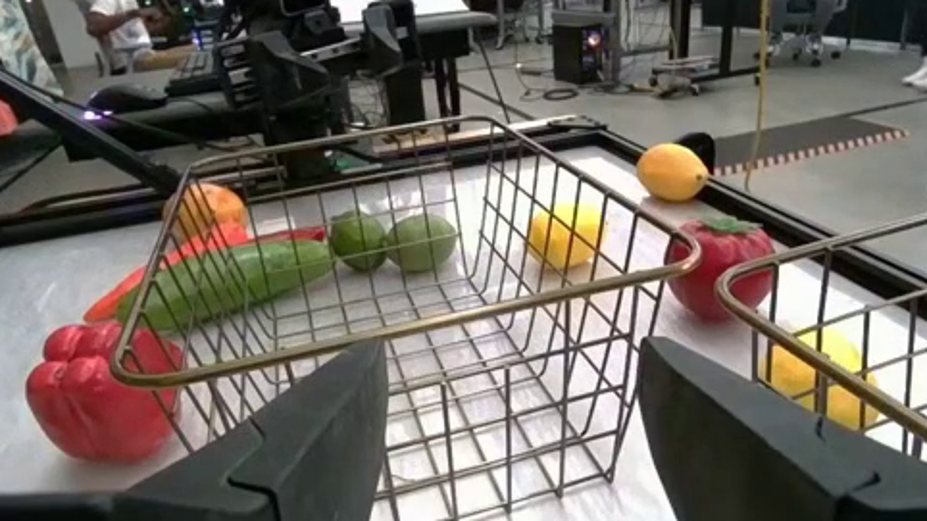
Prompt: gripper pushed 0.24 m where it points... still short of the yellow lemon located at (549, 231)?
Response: yes

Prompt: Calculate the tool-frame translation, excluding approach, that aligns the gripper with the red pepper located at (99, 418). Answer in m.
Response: left: 0.190 m / down: 0.127 m

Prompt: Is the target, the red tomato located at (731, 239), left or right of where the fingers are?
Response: right

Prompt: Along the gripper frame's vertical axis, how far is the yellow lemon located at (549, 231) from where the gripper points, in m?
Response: down: 0.092 m

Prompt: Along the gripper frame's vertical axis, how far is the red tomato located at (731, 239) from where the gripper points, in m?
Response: down: 0.068 m

